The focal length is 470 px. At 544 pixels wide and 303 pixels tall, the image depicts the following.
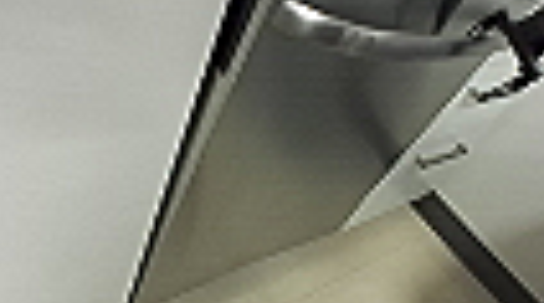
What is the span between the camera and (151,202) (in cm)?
68.2

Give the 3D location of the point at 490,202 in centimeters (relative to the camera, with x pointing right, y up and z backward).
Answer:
(69.2, -16.2, -141.4)

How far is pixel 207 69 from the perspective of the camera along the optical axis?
0.55 metres

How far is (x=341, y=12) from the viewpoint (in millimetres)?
530

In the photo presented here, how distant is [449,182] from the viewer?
4.957ft

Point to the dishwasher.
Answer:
[300, 130]

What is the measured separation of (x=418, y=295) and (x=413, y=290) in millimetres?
22

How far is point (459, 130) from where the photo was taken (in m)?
1.20

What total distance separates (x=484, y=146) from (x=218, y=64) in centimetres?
112.2

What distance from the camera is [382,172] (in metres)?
1.11

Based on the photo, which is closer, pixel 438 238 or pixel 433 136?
pixel 433 136

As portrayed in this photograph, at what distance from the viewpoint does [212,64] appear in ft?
1.78

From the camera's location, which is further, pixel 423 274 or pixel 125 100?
pixel 423 274

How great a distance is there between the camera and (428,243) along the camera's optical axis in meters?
1.55

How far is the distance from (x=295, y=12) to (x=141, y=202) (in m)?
0.35

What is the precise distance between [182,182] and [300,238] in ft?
1.78

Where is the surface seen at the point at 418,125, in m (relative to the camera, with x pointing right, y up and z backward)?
(0.325, 0.057, -1.014)

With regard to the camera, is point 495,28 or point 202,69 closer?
point 202,69

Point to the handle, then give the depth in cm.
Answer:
(377, 43), 54.2 cm
